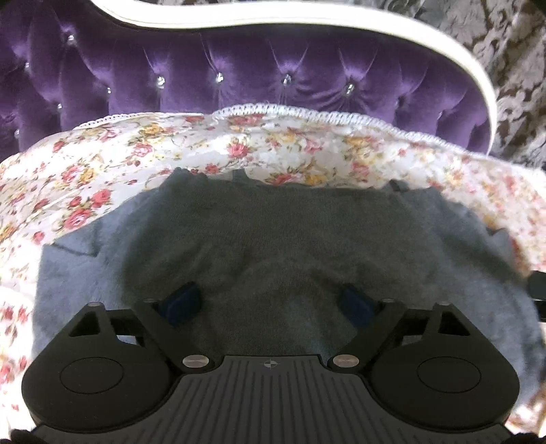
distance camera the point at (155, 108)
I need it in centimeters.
32.0 cm.

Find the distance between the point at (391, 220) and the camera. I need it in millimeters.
Roughly 189 mm from the viewpoint.

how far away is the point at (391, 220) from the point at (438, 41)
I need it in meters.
About 0.348 m apart.

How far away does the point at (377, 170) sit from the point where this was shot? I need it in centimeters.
25.7 cm, roughly.

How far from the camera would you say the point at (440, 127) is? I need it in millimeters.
It's roughly 343 mm from the lens.

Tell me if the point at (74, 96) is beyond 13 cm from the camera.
Yep.

